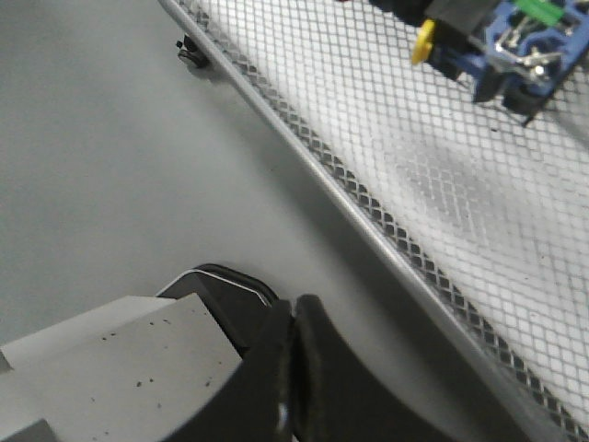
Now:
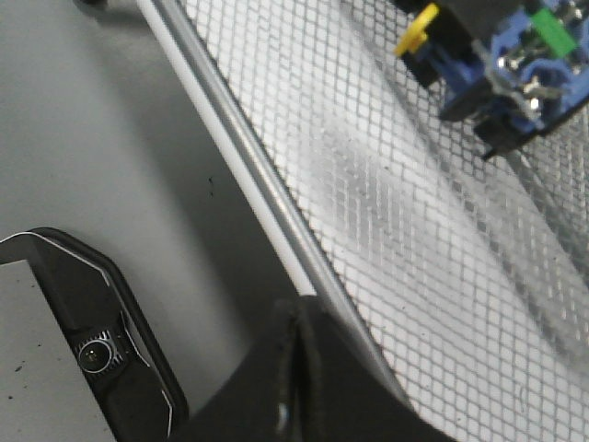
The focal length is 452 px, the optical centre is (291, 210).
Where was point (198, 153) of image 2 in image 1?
hidden
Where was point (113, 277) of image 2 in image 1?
[267, 297]
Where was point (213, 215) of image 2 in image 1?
[343, 225]
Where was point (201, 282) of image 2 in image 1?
[345, 290]
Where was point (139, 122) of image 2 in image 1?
[261, 156]
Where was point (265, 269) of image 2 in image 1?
hidden
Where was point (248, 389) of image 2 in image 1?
on the gripper
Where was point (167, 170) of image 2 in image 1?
[293, 193]
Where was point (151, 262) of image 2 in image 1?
[297, 280]
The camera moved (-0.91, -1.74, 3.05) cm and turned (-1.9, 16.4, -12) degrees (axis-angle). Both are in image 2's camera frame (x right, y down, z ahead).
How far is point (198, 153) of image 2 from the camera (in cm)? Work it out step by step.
Same point in image 1: hidden, so can't triangulate
Depth by eye ≈ 98.9 cm
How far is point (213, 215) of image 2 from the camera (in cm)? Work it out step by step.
Same point in image 1: (343, 225)
Lens distortion: small
With the camera's turn undone = (343, 225) rotated by (1.9, -16.4, 12) degrees = (211, 207)
Shift in y = 207 − 215 = -8 px, too small to triangulate
Depth by eye ≈ 96.7 cm
